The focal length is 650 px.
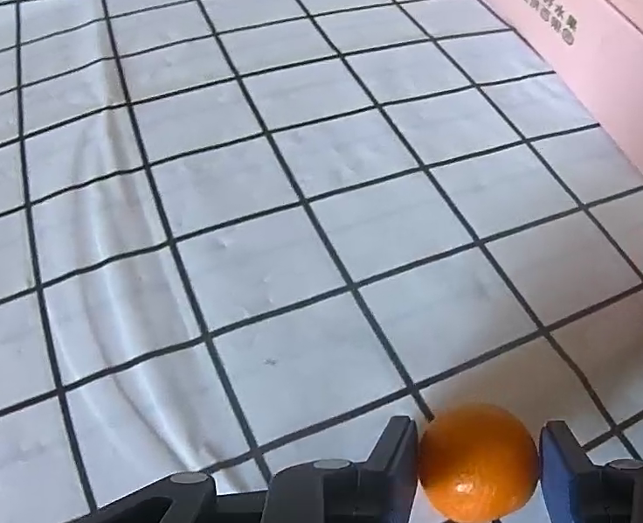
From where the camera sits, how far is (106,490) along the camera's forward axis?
0.516 feet

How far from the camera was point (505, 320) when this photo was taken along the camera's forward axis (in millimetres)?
193

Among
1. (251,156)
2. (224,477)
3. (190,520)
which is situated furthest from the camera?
(251,156)

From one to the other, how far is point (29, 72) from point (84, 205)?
0.321 ft

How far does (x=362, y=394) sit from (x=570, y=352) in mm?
65

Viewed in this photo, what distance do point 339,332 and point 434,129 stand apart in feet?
0.333

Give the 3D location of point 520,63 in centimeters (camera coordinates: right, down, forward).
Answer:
(8.9, -9.3, 28.5)

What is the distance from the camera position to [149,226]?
0.214 m

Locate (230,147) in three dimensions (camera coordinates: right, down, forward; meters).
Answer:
(-0.035, -0.042, 0.239)

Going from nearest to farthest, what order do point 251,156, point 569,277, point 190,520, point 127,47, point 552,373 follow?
1. point 190,520
2. point 552,373
3. point 569,277
4. point 251,156
5. point 127,47

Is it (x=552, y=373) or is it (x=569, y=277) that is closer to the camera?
(x=552, y=373)

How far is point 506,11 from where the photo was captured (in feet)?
1.017

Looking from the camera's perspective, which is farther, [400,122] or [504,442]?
[400,122]

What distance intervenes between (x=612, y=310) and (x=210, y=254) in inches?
5.15

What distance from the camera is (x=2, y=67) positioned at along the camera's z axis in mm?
272

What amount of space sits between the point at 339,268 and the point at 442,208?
45mm

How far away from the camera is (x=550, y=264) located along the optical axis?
0.208 metres

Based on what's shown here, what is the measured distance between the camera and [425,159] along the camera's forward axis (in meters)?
0.238

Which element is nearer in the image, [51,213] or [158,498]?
[158,498]

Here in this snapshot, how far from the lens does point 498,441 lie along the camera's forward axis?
135 millimetres

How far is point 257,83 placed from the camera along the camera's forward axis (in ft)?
0.866

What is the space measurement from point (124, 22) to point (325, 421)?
0.729 ft

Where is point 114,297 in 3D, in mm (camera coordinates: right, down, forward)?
(-64, 11, 195)
